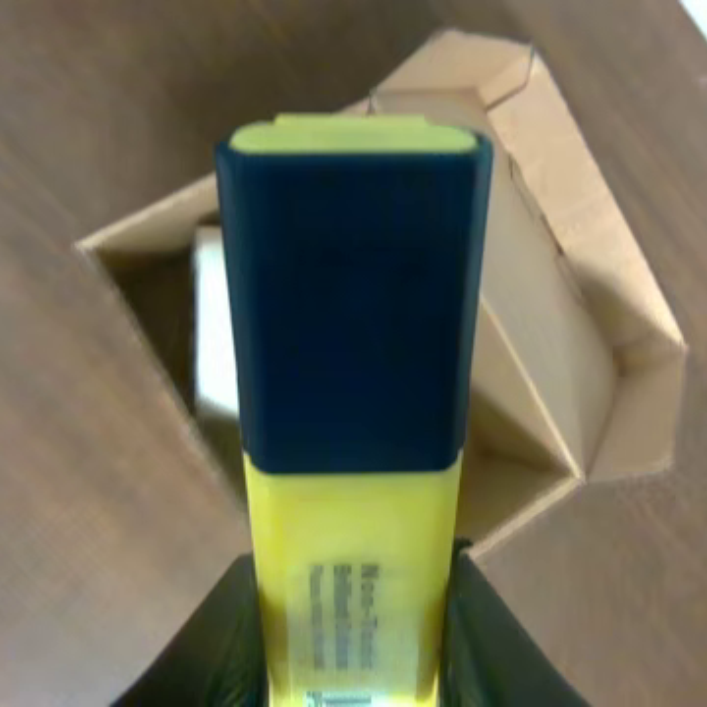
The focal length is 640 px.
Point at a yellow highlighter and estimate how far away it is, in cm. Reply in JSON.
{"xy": [354, 193], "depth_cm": 5.8}
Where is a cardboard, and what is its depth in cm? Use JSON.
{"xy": [578, 372], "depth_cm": 32.7}
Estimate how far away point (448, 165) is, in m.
0.057
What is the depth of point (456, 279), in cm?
6.2
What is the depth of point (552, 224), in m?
0.377
